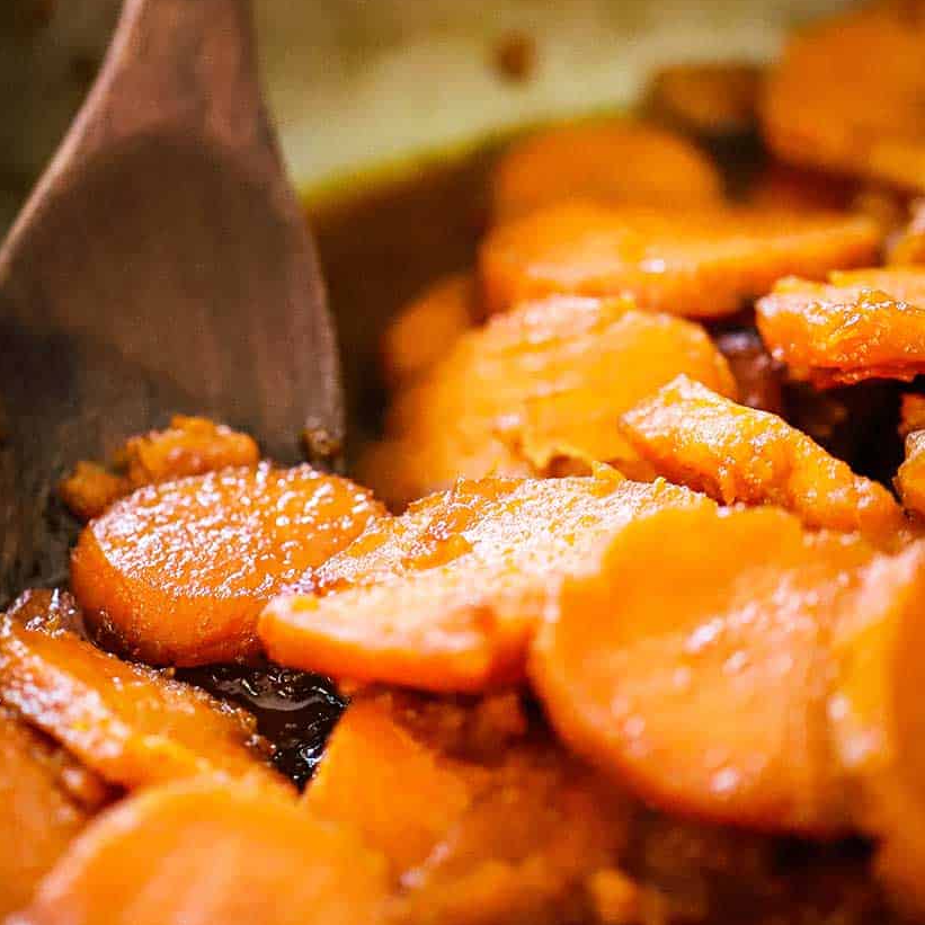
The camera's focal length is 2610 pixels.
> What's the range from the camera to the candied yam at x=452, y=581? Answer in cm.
32.6
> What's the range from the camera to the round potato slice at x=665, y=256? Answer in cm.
41.6
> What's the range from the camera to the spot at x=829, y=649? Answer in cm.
30.3
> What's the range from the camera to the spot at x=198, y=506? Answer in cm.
36.8
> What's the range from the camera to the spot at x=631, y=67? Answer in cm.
49.7
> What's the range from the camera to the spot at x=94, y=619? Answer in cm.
36.0
